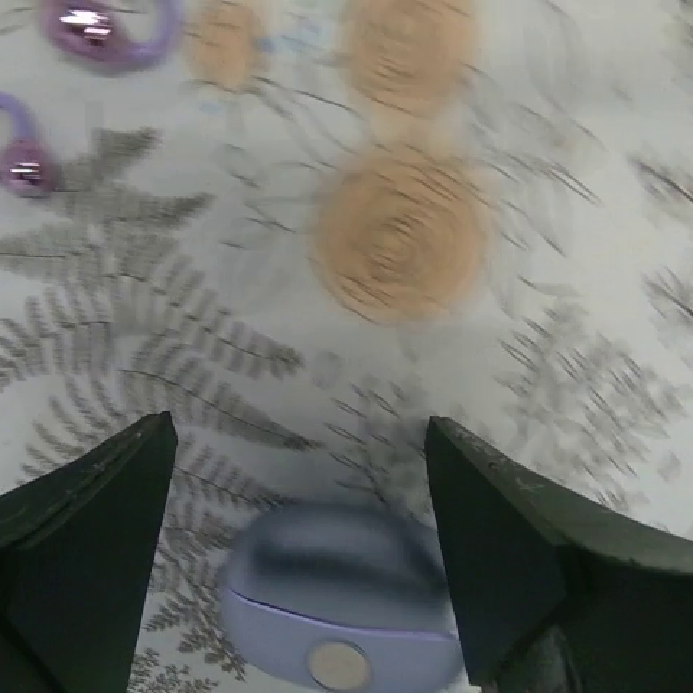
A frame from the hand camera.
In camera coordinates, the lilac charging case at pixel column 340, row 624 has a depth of 0.139m.
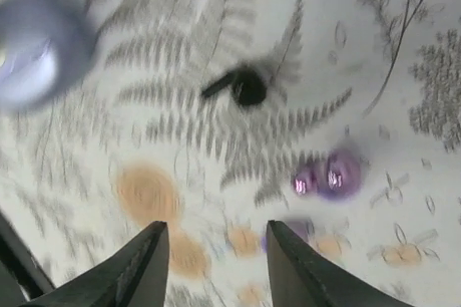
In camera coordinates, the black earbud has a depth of 0.181m.
